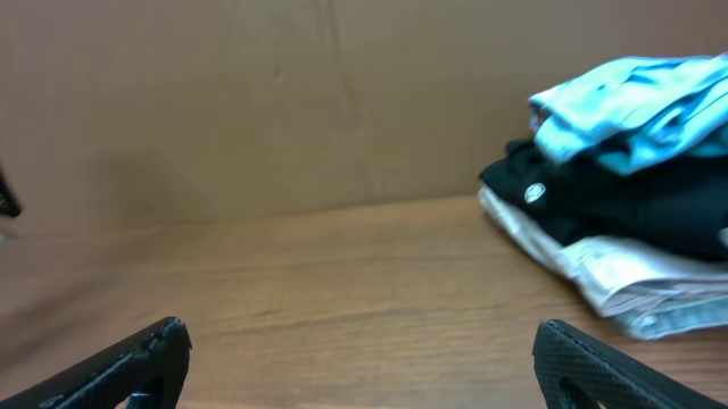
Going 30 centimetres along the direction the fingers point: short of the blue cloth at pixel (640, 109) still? No
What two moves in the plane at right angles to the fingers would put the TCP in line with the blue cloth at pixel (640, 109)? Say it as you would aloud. Right: twenty-two centimetres / up: two centimetres
